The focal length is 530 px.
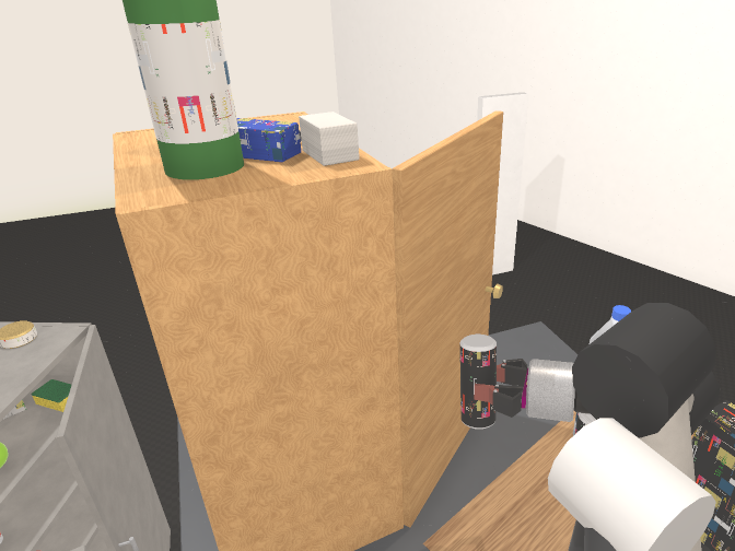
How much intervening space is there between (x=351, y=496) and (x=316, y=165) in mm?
511

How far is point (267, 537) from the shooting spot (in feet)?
2.601

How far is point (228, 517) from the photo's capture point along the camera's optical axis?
745 millimetres

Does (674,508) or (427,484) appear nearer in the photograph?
(674,508)

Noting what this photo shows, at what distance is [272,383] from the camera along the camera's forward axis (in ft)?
2.215

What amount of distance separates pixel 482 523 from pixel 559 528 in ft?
0.428

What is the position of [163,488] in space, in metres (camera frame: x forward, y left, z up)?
(2.156, 0.789, -0.829)

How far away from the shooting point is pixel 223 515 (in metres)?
0.740

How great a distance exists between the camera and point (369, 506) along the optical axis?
855 mm

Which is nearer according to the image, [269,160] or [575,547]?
[575,547]

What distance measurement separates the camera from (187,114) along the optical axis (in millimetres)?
570

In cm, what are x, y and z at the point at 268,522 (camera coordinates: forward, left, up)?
(78.0, 14.0, -35.3)

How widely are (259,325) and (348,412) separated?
202mm

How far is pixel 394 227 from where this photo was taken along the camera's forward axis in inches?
25.50

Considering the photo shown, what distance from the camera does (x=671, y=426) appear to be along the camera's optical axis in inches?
20.66

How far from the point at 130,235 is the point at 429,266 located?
1.215ft

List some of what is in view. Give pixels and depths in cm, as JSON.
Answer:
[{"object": "can", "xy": [477, 373], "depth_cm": 75.0}]

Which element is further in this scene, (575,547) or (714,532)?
(714,532)
